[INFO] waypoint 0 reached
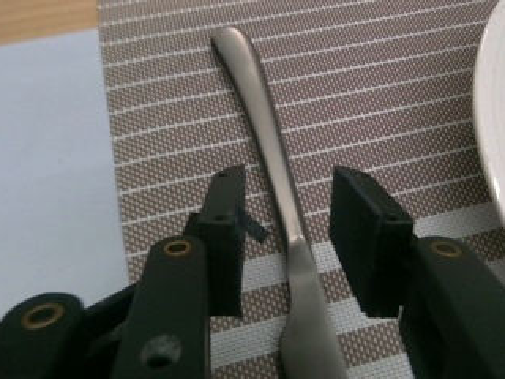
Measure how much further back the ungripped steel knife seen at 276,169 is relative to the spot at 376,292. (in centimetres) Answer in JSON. {"answer_cm": 6.5}
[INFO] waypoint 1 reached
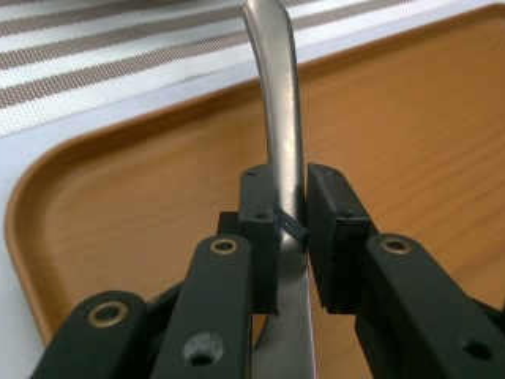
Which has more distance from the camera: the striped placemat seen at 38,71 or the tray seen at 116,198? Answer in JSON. {"answer": "striped placemat"}
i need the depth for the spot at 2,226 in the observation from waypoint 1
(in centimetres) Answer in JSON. {"answer_cm": 12.4}
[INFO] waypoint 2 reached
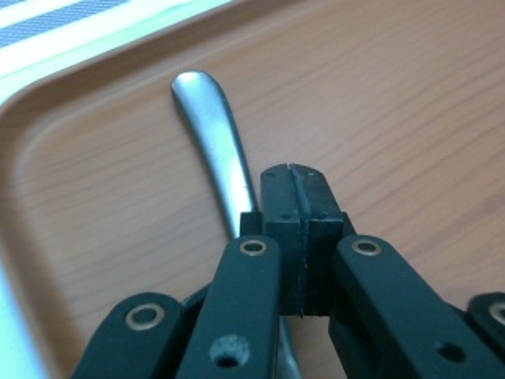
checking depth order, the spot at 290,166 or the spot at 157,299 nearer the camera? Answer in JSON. {"answer": "spot at 157,299"}
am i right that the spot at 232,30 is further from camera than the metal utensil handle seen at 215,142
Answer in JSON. {"answer": true}
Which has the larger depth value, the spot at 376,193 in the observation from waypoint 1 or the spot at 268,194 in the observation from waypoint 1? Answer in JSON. {"answer": "spot at 376,193 in the observation from waypoint 1"}
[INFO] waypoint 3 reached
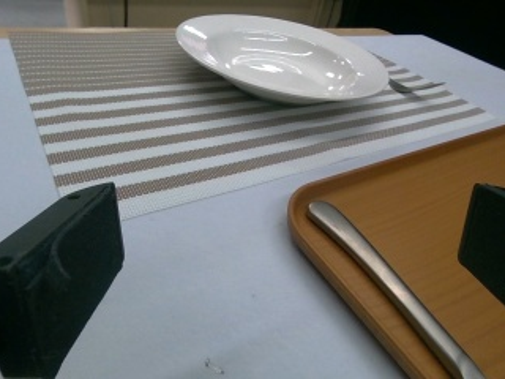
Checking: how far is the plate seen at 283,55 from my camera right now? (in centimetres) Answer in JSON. {"answer_cm": 40.1}
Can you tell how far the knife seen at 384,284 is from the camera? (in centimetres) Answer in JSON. {"answer_cm": 17.0}
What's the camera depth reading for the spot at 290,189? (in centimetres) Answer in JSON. {"answer_cm": 23.0}
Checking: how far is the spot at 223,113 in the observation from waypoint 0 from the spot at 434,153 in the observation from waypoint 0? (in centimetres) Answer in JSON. {"answer_cm": 9.5}
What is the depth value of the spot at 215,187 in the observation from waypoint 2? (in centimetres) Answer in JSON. {"answer_cm": 11.0}
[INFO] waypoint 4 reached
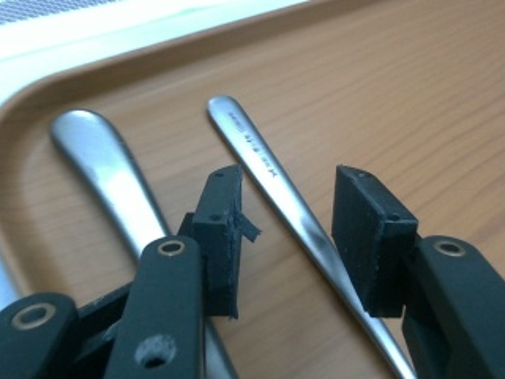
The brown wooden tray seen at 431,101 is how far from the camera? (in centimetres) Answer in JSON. {"answer_cm": 16.7}
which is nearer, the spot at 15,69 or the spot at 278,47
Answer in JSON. {"answer": "spot at 15,69"}
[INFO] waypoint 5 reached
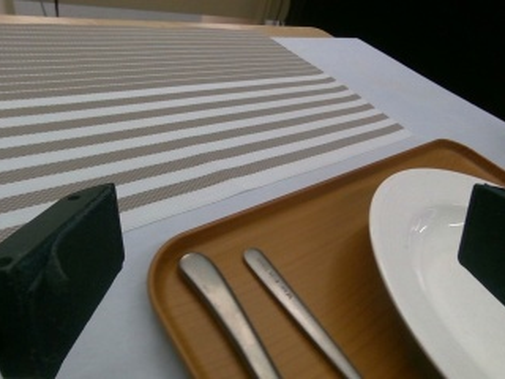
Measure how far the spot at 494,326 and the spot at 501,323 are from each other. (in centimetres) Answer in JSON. {"answer_cm": 0.7}
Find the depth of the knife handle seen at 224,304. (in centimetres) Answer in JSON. {"answer_cm": 16.9}
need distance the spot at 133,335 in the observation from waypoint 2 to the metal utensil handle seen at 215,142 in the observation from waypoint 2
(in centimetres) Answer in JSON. {"answer_cm": 6.5}
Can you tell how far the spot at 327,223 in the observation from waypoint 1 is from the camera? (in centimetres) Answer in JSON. {"answer_cm": 8.3}
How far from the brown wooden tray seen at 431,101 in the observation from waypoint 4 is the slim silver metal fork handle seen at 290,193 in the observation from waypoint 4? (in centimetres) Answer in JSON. {"answer_cm": 9.9}
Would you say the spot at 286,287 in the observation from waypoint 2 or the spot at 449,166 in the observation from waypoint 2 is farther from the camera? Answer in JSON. {"answer": "spot at 449,166 in the observation from waypoint 2"}
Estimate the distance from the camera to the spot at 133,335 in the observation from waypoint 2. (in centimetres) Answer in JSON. {"answer_cm": 5.3}
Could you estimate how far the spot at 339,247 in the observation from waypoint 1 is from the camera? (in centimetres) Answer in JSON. {"answer_cm": 7.9}
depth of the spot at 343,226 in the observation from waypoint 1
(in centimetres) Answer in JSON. {"answer_cm": 7.8}
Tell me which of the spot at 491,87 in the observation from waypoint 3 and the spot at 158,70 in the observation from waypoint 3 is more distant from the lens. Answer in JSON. {"answer": "spot at 491,87 in the observation from waypoint 3"}
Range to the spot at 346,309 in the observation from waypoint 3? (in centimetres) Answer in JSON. {"answer_cm": 16.6}
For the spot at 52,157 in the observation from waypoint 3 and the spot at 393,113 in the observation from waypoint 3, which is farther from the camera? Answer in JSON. {"answer": "spot at 393,113 in the observation from waypoint 3"}
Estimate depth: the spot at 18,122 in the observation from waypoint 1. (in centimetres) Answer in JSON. {"answer_cm": 14.6}
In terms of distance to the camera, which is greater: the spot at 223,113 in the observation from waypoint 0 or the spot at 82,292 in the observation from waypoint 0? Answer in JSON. {"answer": "spot at 223,113 in the observation from waypoint 0"}
